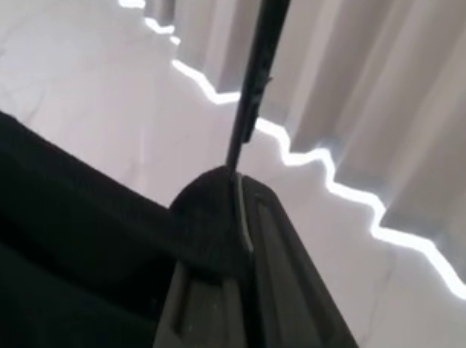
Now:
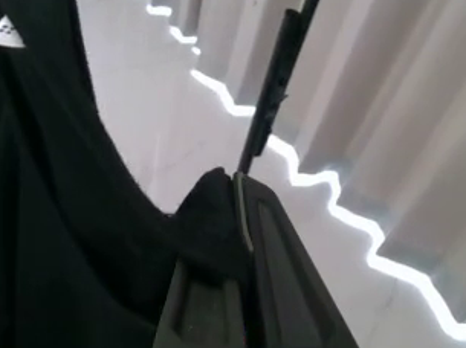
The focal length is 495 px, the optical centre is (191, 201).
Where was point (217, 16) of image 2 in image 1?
[193, 3]
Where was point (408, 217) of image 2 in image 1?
[407, 188]
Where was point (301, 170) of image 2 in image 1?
[293, 149]
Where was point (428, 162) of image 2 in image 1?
[416, 134]
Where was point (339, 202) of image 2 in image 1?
[336, 178]
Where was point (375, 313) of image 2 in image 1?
[375, 289]
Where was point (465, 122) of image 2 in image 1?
[450, 91]
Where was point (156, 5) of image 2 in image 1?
out of view
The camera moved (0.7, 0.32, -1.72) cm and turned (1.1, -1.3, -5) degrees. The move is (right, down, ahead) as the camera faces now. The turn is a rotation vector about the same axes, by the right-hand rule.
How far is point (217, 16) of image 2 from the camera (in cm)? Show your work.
Match in image 1: (193, 3)
Lens distortion: small
Corrected for the turn = (193, 3) rotated by (-1.1, 1.3, 5) degrees = (221, 15)
Disparity in x = 221 − 217 = 4 px, too small to triangulate
Depth ≈ 168.0 cm
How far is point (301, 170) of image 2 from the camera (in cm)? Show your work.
Match in image 1: (293, 149)
Lens distortion: small
Corrected for the turn = (293, 149) rotated by (-1.1, 1.3, 5) degrees = (308, 168)
Disparity in x = 308 − 301 = 7 px, too small to triangulate
Depth ≈ 158.2 cm
